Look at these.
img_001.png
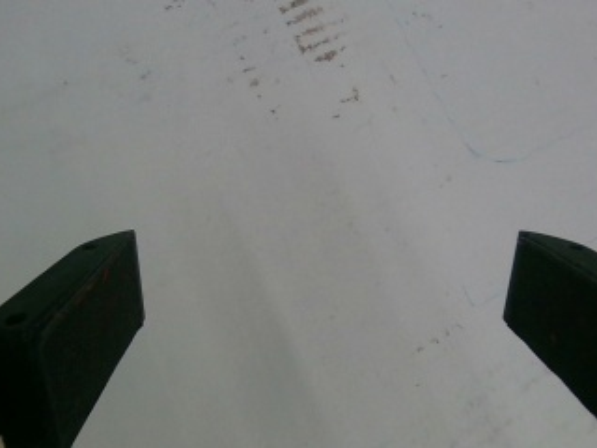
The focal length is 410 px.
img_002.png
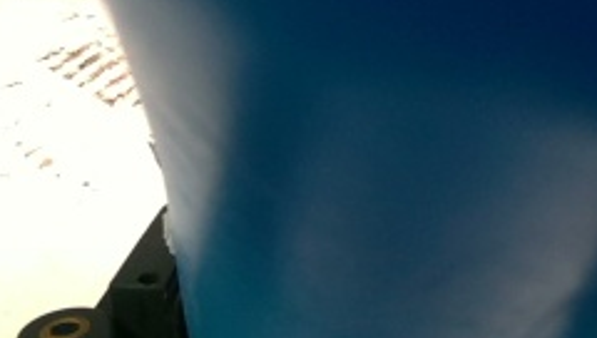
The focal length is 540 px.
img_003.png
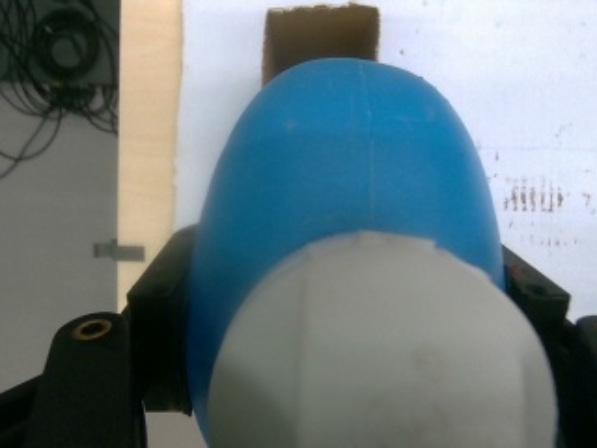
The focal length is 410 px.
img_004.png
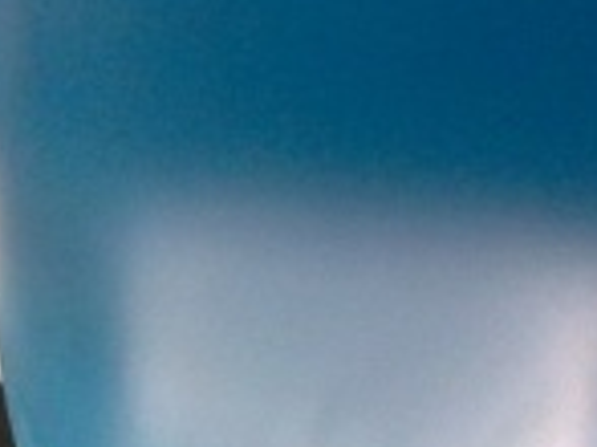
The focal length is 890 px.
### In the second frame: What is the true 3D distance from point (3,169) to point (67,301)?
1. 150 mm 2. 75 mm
2

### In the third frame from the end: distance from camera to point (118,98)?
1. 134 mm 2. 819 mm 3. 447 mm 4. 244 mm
4

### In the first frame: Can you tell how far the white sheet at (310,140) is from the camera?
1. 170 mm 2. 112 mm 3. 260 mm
3

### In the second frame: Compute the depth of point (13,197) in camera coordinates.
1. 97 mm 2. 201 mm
2

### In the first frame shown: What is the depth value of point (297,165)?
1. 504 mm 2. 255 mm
2

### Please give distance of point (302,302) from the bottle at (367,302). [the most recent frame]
4 mm

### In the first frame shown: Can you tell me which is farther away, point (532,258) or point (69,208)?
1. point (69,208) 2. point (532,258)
1

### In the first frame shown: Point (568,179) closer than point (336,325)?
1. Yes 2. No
2

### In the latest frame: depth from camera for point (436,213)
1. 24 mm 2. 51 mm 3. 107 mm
2

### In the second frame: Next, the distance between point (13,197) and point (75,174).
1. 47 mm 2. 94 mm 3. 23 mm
3

